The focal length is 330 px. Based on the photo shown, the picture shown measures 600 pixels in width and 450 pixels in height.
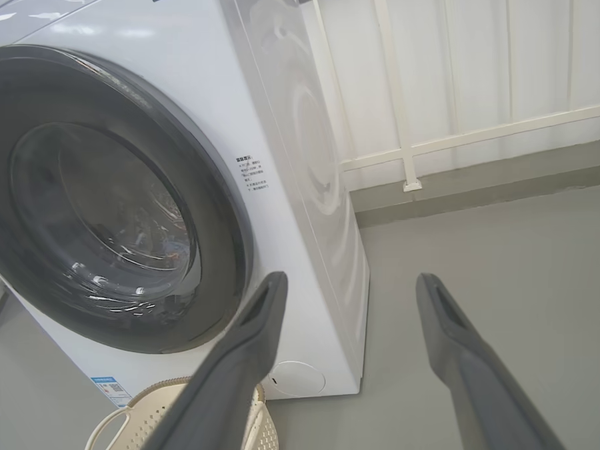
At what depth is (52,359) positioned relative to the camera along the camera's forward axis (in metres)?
1.195

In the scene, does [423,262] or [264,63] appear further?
[423,262]

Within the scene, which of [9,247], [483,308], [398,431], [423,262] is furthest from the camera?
[423,262]

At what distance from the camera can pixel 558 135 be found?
1248 millimetres

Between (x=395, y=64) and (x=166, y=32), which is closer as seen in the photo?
(x=166, y=32)

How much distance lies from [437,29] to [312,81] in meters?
0.766

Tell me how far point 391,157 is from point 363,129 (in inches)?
7.06

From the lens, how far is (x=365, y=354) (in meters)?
0.730

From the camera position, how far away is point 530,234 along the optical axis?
929 millimetres

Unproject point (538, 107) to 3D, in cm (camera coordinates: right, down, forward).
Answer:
(90.4, -45.6, 117.9)

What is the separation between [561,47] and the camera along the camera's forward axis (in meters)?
1.085

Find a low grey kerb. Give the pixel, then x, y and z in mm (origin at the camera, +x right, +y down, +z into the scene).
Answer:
(549,169), at (924, -215, 1132)

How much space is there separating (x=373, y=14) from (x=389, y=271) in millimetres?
946

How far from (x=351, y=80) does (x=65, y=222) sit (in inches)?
43.61

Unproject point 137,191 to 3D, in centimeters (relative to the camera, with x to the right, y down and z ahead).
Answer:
(-26.2, -5.2, 57.1)

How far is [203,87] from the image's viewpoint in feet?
1.385

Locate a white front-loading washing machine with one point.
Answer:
(290, 122)

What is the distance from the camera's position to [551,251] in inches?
32.61

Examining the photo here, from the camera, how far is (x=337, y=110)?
4.591ft
